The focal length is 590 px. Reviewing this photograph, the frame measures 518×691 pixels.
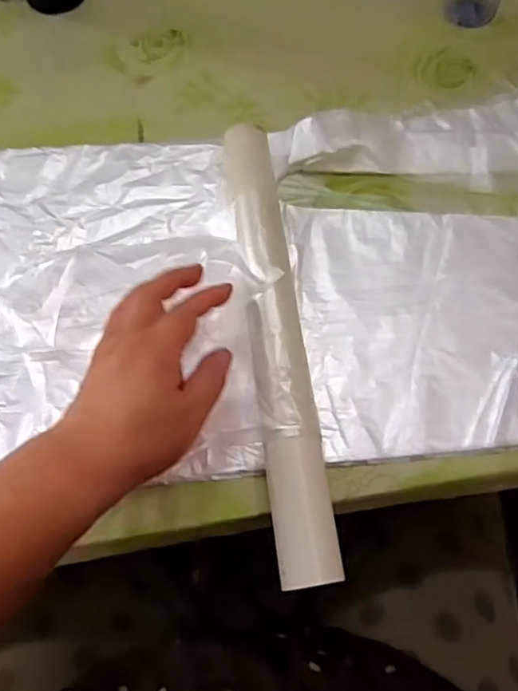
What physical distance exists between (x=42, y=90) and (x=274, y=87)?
229mm

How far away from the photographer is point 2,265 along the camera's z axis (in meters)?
0.485

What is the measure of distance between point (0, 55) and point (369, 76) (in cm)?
37.4

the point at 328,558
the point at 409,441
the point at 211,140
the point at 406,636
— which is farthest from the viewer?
the point at 211,140

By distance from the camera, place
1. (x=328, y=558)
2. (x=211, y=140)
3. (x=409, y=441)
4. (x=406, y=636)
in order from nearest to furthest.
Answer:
(x=328, y=558)
(x=409, y=441)
(x=406, y=636)
(x=211, y=140)

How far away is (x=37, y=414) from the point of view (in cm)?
44.2

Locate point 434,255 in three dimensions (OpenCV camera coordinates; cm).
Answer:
(14.6, -7.5, 48.4)

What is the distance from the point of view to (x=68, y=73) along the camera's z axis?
0.577m

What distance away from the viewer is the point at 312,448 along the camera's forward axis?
1.314 ft

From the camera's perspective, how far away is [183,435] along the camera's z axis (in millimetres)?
371

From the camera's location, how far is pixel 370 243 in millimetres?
490

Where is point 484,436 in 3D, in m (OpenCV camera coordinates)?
(0.160, 0.063, 0.423)

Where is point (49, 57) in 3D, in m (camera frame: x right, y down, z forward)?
(-0.212, -0.292, 0.582)

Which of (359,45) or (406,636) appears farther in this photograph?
(359,45)

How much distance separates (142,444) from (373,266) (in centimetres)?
24.2

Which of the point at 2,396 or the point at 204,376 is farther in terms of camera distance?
the point at 2,396

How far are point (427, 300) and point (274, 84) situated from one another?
0.270 m

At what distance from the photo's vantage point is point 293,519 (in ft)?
1.265

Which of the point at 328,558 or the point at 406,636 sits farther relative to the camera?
the point at 406,636

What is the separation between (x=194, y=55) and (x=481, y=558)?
54.4 centimetres

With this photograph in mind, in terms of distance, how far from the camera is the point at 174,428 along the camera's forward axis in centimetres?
36.6

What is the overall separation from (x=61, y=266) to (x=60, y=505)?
19.6 centimetres

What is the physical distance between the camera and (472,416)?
430mm
